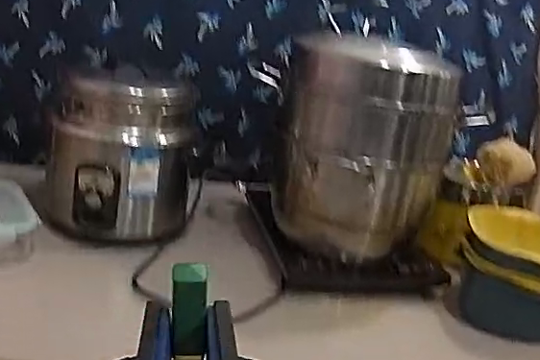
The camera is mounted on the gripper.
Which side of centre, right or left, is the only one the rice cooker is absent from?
right
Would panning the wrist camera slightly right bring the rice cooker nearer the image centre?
no
